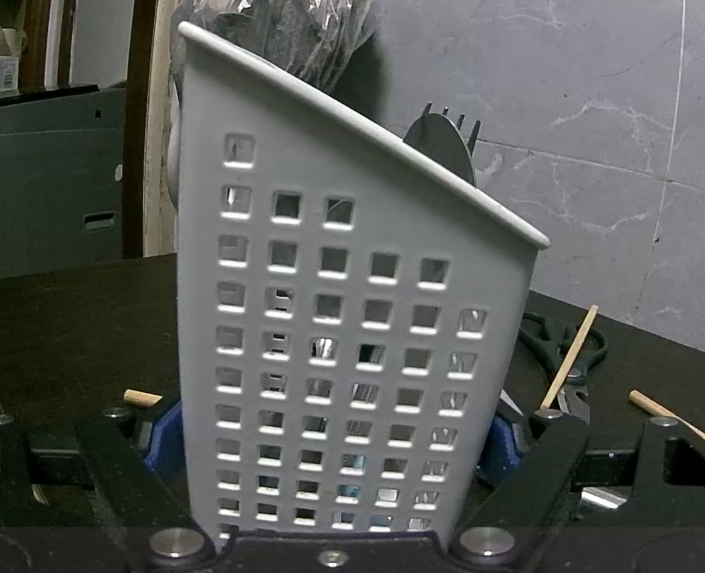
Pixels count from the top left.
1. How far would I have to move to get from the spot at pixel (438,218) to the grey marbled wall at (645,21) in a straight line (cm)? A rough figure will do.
~46cm
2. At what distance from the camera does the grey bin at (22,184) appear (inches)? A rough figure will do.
Estimated at 35in.
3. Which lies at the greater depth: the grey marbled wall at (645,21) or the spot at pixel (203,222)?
The grey marbled wall at (645,21), I'd say.
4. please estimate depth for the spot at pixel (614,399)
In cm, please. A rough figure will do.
The camera is 32cm from the spot at pixel (614,399).
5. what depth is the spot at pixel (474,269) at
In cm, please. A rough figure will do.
Somewhere near 10cm.
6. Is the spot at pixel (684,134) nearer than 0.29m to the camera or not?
no
